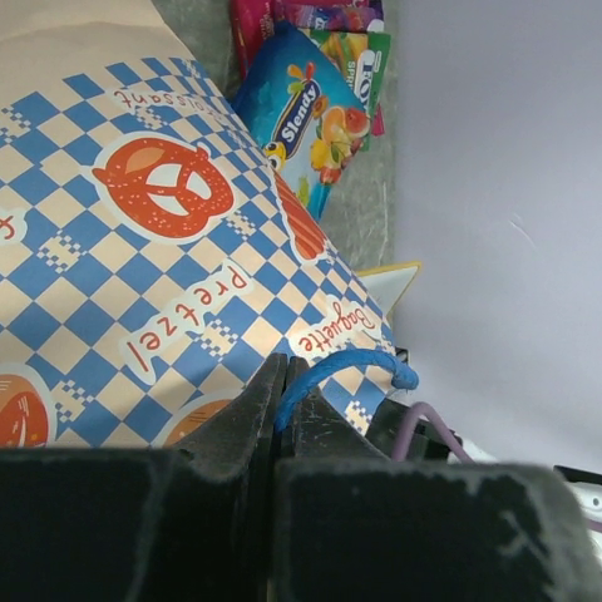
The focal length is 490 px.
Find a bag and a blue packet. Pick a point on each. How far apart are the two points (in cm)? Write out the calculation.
Bag: pixel (114, 256), depth ~ 18.6 cm
Blue packet: pixel (295, 103), depth ~ 49.9 cm
Offset across the image ~ 19.6 cm
Depth offset = 49.9 - 18.6 = 31.3 cm
Distance = sqrt(offset across the image**2 + depth offset**2) = sqrt(19.6**2 + 31.3**2) = 36.9 cm
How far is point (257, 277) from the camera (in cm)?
21.2
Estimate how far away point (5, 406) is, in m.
0.154
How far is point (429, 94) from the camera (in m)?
0.835
